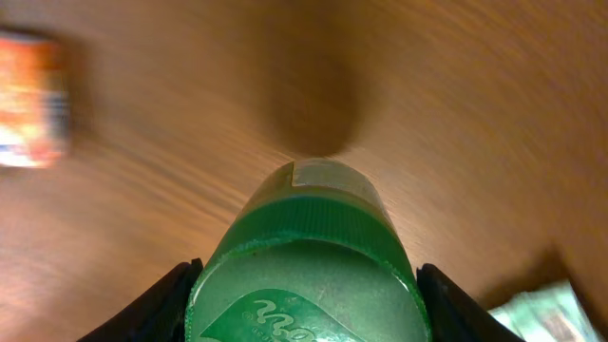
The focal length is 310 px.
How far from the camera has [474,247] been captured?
8.45 inches

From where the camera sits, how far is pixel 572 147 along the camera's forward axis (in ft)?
0.608

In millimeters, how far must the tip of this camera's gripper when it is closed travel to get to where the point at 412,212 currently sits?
137

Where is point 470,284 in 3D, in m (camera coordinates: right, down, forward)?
(0.125, 0.085, 0.225)

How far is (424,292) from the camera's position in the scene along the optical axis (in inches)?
3.23

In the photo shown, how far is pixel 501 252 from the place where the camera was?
214 mm

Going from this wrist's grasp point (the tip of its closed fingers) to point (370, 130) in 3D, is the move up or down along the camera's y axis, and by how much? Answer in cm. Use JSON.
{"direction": "up", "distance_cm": 5.9}

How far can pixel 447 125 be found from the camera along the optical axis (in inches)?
7.37

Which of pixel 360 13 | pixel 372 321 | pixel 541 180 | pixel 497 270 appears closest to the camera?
pixel 372 321

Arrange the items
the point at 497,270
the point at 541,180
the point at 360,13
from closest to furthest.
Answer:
the point at 360,13 → the point at 541,180 → the point at 497,270

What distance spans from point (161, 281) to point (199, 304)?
12 millimetres

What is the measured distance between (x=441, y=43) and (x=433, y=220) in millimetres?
113

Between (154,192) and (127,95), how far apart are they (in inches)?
2.69

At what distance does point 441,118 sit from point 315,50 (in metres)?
0.086

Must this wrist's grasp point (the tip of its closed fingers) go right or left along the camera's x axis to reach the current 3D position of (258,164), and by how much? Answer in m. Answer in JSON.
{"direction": "left", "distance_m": 0.028}

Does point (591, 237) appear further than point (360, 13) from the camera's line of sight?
Yes

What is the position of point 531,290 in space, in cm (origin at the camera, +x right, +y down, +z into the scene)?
(16.8, 8.8, 22.3)

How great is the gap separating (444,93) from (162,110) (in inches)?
6.88

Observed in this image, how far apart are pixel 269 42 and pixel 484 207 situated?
174mm

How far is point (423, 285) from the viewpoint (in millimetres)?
83

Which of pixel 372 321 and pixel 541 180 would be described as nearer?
pixel 372 321

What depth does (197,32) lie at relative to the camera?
18.0 centimetres

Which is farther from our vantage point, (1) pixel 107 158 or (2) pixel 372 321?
(1) pixel 107 158

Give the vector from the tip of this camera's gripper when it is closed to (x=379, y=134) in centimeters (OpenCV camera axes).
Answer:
(4.9, -5.7, 9.8)

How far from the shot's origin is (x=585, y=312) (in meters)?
0.225

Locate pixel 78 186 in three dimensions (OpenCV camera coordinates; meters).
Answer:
(-0.163, 0.012, 0.224)

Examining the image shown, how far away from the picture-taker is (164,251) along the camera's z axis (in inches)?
9.37
